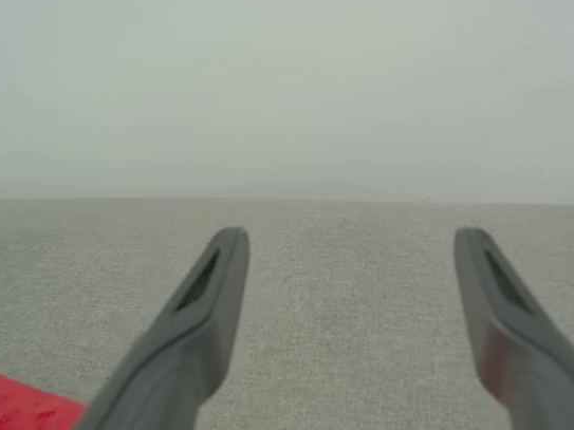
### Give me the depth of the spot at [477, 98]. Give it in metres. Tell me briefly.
The z-distance from the camera to the spot at [477, 98] is 0.624 metres.

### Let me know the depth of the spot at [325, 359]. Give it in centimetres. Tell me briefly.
The estimated depth of the spot at [325, 359] from the camera is 32.8 centimetres.

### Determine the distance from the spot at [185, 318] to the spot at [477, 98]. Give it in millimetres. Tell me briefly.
The 3D distance between the spot at [185, 318] and the spot at [477, 98] comes to 619 millimetres.

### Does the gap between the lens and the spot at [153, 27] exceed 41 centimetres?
Yes

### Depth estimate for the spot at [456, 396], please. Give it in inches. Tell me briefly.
The distance between the lens and the spot at [456, 396] is 11.5 inches.

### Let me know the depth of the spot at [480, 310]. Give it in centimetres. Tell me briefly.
The estimated depth of the spot at [480, 310] from the camera is 8.3 centimetres.

